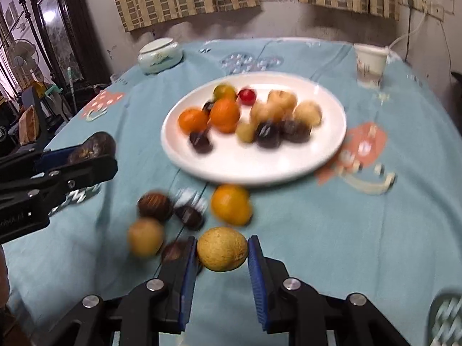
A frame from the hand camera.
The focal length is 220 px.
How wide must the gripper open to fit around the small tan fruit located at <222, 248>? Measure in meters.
0.026 metres

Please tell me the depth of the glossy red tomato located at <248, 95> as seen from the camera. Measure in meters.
0.326 metres

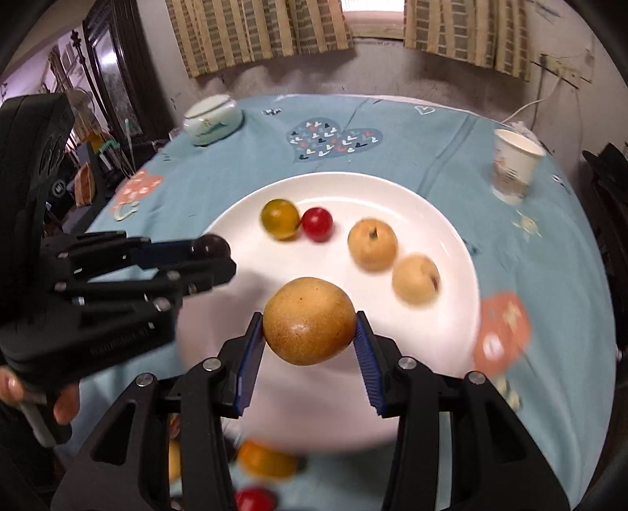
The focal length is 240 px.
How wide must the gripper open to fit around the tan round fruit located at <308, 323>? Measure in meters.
0.042 metres

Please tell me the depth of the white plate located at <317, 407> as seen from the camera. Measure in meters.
0.146 metres

